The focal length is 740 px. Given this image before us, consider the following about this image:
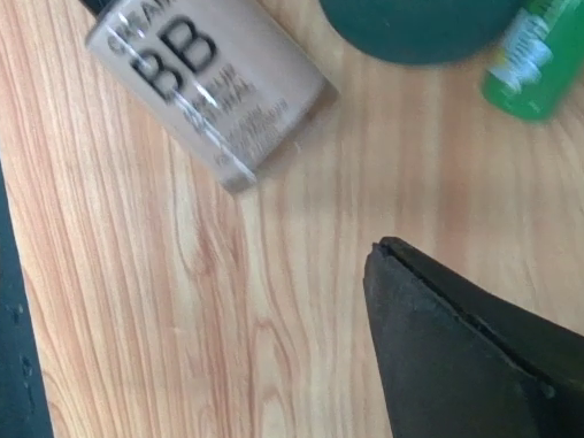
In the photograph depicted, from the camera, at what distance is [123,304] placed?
22.3 centimetres

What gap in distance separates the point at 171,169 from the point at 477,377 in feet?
0.415

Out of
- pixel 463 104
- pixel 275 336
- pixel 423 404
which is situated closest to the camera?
pixel 423 404

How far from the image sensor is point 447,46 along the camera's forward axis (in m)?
0.184

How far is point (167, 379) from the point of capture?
23.3cm

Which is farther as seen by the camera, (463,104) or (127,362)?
(127,362)

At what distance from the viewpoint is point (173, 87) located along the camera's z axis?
0.526ft

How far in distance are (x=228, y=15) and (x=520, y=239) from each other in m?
0.102

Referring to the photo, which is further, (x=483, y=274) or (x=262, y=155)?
(x=483, y=274)

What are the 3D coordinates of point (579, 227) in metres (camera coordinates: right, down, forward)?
(0.074, 0.002, 0.207)

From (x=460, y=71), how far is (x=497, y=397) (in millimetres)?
118

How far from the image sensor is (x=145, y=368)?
23.2 centimetres

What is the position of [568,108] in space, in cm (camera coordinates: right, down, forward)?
(6.8, -2.8, 19.5)

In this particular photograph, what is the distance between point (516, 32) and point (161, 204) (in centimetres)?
10.2

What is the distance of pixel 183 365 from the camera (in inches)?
9.09

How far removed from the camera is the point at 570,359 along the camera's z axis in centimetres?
9.0

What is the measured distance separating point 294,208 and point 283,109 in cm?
4.9

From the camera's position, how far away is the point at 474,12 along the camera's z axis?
17.9 cm

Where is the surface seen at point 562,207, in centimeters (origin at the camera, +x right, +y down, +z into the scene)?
(6.9, -0.4, 20.5)

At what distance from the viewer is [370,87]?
195 millimetres

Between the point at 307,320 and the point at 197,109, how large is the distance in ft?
0.277

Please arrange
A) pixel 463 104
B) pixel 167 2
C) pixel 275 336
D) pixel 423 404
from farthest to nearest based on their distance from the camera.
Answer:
pixel 275 336
pixel 463 104
pixel 167 2
pixel 423 404
